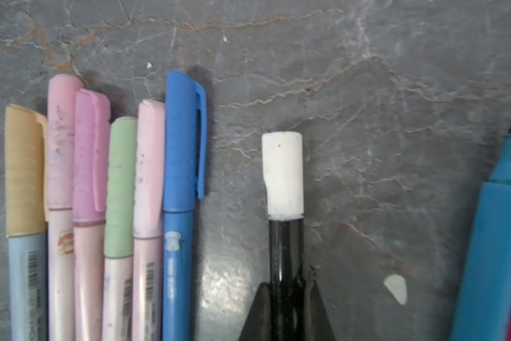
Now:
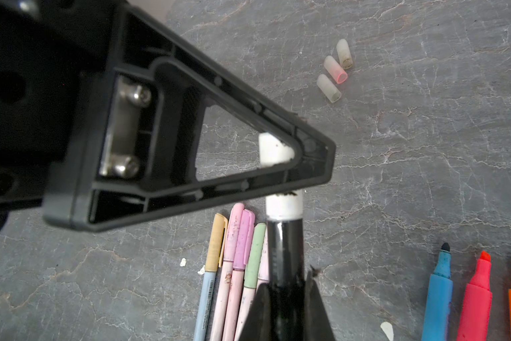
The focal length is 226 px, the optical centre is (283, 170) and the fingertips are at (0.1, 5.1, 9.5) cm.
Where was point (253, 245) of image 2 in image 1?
[112, 169]
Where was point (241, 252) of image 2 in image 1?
[85, 187]
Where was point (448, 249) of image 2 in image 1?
out of view
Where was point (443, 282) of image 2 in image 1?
out of view
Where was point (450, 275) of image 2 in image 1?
out of view
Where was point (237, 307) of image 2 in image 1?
[96, 298]
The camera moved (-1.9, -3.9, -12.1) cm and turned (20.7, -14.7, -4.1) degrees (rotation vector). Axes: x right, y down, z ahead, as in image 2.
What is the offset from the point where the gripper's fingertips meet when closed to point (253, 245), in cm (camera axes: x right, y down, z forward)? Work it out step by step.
In image 1: (112, 169)
Lens distortion: small
With the camera's turn undone = (112, 169) rotated by (-20.7, 14.7, 4.1) degrees = (182, 239)
Shift in x = 182 − 253 = -71 px
Pixels from centre = 182 − 283 = -101 px
Depth = (focal length × move right − pixels from centre × move ahead) ÷ shift = (226 × (-1.9) − (-101) × (-12.1)) ÷ (-71) = (-429.4 − 1222.1) ÷ (-71) = -1651.5 ÷ (-71) = 23.3 cm
Right of the camera ≈ -3.0 cm
Down from the camera ≈ 7.3 cm
Offset = (right, down, depth) − fingertips = (-3.0, 7.3, 23.3) − (0.1, 5.1, 9.5) = (-3.1, 2.2, 13.8) cm
Between the fingers? no
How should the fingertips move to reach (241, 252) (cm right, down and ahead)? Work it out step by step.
In image 1: (85, 187)
Lens distortion: small
With the camera's turn undone = (85, 187) rotated by (-20.7, 14.7, 4.1) degrees = (157, 253)
Shift in x = 157 − 241 = -84 px
Pixels from centre = 157 − 283 = -126 px
Depth = (focal length × move right − pixels from centre × move ahead) ÷ shift = (226 × (-1.9) − (-126) × (-12.1)) ÷ (-84) = (-429.4 − 1524.6) ÷ (-84) = -1954 ÷ (-84) = 23.3 cm
Right of the camera ≈ -4.3 cm
Down from the camera ≈ 7.9 cm
Offset = (right, down, depth) − fingertips = (-4.3, 7.9, 23.3) − (0.1, 5.1, 9.5) = (-4.4, 2.8, 13.8) cm
Between the fingers? no
